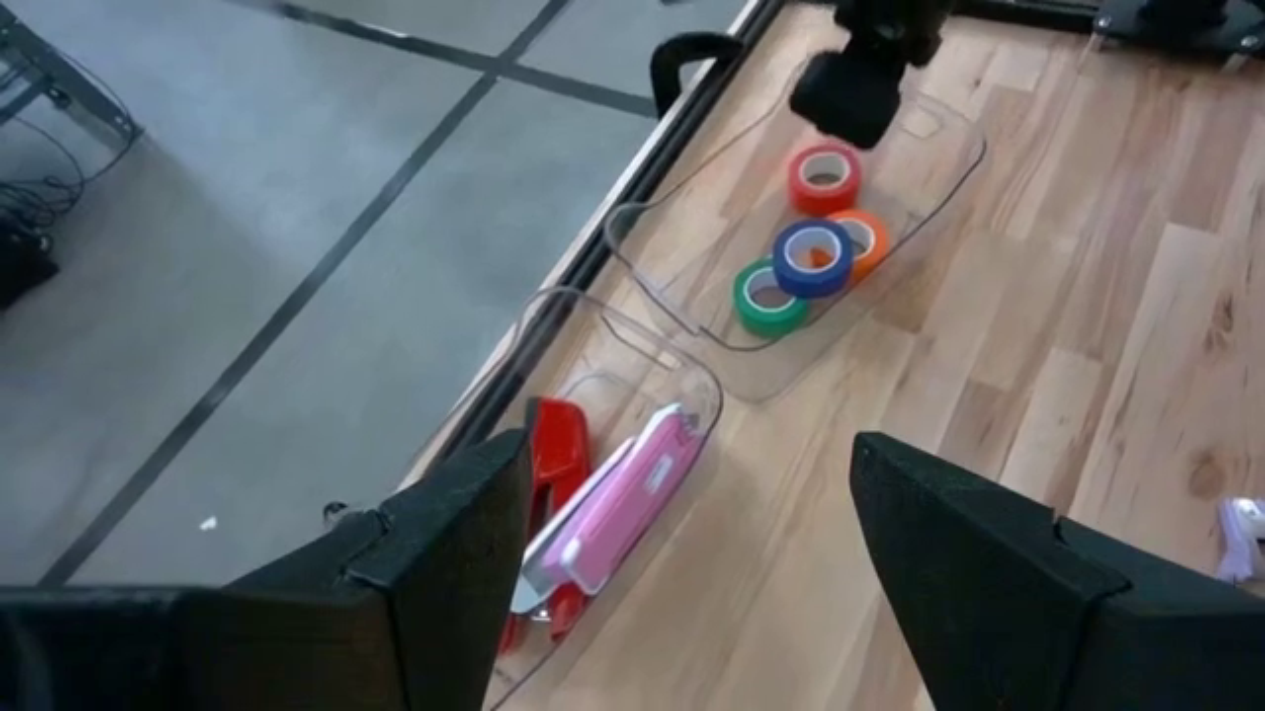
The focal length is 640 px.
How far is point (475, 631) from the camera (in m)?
0.079
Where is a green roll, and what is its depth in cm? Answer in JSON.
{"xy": [771, 322], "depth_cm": 51.0}
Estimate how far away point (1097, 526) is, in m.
0.411
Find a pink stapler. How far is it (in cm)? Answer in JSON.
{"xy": [586, 552], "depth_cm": 35.8}
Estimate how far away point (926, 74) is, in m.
0.630
